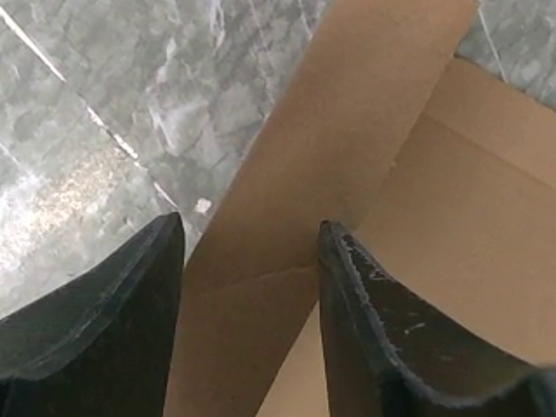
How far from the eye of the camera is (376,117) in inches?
5.95

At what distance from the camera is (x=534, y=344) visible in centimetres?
29.2

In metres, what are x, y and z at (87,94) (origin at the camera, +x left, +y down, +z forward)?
(0.077, -0.046, 0.272)

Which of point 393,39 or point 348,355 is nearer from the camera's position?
point 348,355

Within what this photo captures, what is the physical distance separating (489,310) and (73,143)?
186 mm

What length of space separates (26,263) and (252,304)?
0.513 feet

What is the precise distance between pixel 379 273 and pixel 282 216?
0.045 meters

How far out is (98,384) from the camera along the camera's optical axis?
0.275 ft

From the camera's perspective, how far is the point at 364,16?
150mm

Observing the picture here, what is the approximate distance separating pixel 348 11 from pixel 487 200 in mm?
162

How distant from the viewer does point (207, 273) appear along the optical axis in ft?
0.497

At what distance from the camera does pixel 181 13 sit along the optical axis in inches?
10.76

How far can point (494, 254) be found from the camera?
0.290 metres

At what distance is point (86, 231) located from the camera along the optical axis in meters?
0.277

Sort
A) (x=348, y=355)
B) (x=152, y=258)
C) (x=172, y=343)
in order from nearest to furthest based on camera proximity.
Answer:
(x=348, y=355) → (x=152, y=258) → (x=172, y=343)

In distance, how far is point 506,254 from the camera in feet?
0.951

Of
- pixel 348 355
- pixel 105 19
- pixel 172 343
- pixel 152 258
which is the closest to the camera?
pixel 348 355

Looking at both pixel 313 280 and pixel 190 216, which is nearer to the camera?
pixel 313 280

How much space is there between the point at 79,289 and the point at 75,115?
18.6 cm

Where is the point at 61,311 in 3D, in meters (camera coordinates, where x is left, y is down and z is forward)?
(0.029, 0.014, 0.093)

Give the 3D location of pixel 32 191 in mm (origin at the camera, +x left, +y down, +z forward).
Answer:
(99, -7, 274)

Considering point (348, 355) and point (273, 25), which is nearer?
point (348, 355)

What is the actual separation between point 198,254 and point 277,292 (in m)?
0.019
